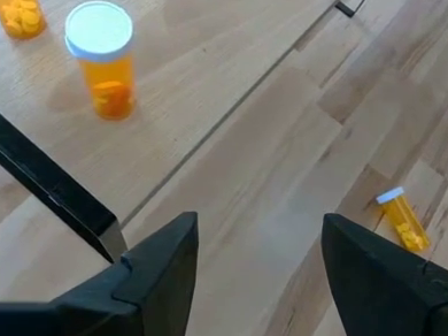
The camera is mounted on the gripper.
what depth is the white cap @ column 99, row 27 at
14.9 cm

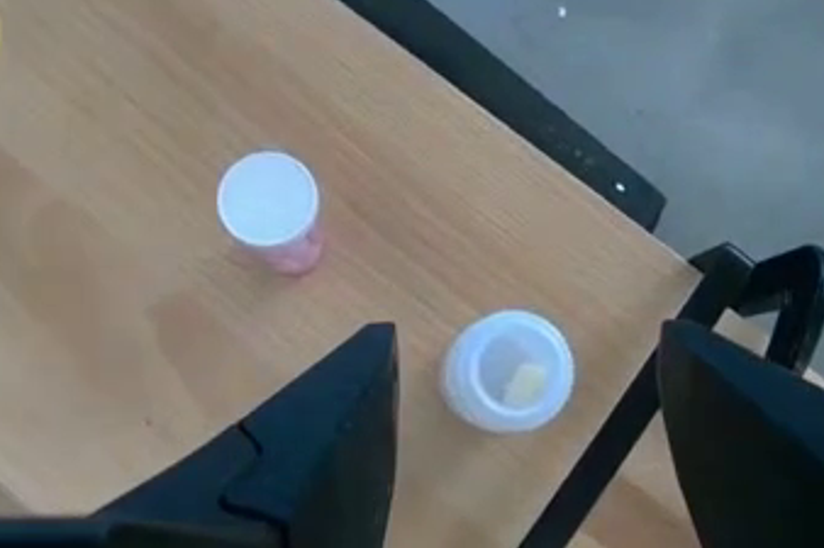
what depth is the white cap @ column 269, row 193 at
21.0 cm

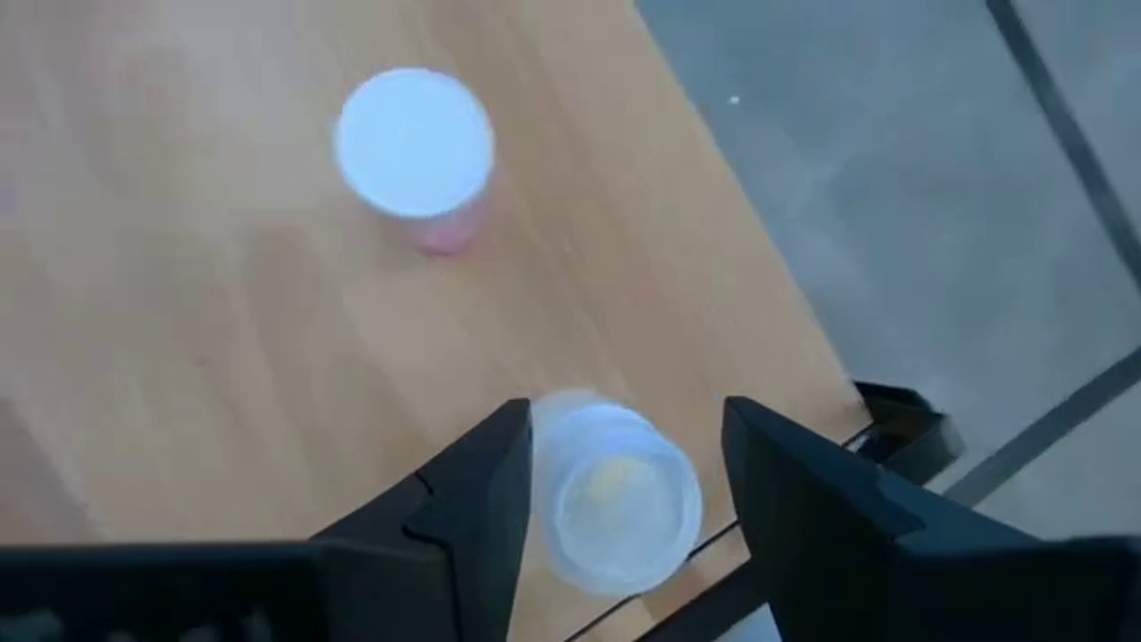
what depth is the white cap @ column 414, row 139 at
9.8 cm

